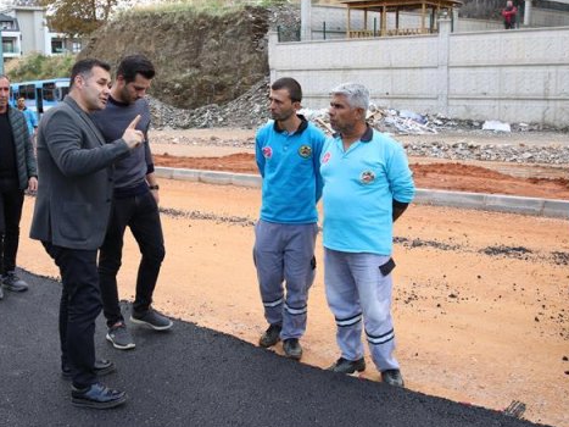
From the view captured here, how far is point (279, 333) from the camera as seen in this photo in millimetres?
4723

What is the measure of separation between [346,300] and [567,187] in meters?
7.79

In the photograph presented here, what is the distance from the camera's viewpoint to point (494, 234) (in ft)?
25.8

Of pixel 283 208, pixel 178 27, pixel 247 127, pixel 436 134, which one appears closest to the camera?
pixel 283 208

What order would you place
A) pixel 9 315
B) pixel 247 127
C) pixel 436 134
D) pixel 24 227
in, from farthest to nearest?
pixel 247 127 > pixel 436 134 > pixel 24 227 > pixel 9 315

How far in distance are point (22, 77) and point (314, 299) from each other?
3813cm

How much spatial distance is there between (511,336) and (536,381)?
0.73 m

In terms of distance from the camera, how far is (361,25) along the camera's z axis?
29291 millimetres

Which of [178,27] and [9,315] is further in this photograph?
[178,27]

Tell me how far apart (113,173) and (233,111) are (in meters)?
23.1

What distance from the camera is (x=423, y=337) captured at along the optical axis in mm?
4879

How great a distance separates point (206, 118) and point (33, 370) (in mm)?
23329

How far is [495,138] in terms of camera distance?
18.4 metres

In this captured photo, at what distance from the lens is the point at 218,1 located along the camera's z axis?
103 feet

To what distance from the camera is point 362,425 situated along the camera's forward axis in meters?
3.61

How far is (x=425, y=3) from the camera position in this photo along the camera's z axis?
25.3m

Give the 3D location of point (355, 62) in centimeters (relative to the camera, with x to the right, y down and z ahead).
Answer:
(238, -510, 2323)

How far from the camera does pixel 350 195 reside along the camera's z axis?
3902mm

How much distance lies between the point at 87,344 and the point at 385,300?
5.56ft

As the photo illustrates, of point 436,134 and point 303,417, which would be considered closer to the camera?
point 303,417

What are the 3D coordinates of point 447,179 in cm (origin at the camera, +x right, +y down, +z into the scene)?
(264, -55, 1137)

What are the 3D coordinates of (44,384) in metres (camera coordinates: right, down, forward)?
(-1.45, 1.03, 4.09)
